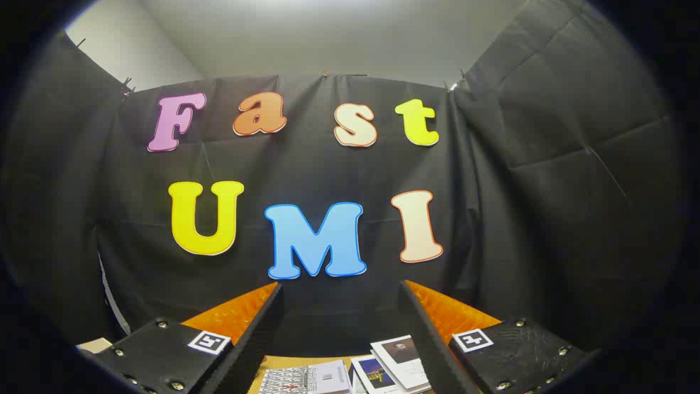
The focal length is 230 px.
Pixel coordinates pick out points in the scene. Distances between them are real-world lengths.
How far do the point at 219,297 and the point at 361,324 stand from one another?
1.813 ft

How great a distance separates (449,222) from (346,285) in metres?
0.52

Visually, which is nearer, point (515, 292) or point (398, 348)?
point (398, 348)

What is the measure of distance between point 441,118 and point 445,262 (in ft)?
2.75

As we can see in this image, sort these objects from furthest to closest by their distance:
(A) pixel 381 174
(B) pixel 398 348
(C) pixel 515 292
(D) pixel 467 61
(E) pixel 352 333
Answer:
(D) pixel 467 61, (A) pixel 381 174, (E) pixel 352 333, (C) pixel 515 292, (B) pixel 398 348

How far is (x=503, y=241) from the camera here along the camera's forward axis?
737mm

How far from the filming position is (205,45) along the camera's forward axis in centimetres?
176.1

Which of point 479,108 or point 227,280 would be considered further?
point 479,108

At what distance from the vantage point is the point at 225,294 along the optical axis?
71.0cm

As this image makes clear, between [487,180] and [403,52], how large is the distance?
6.993 ft

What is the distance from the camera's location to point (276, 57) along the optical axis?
217.3 cm

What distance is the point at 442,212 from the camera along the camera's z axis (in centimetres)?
94.7

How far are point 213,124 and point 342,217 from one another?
2.471 feet

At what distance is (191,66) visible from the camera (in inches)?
77.66

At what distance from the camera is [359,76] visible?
112.0 cm

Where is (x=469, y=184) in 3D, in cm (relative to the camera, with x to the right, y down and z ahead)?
(55.4, -6.6, 97.5)

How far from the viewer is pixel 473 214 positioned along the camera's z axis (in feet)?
3.04

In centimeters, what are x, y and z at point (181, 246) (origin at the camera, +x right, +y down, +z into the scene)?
(-65.6, 22.7, 71.6)

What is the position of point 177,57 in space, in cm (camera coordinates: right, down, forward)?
(-199.9, -186.7, 164.3)

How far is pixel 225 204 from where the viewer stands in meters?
0.80

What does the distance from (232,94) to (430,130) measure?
1.02 m

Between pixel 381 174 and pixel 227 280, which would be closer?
pixel 227 280

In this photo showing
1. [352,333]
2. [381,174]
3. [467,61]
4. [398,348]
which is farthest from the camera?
[467,61]
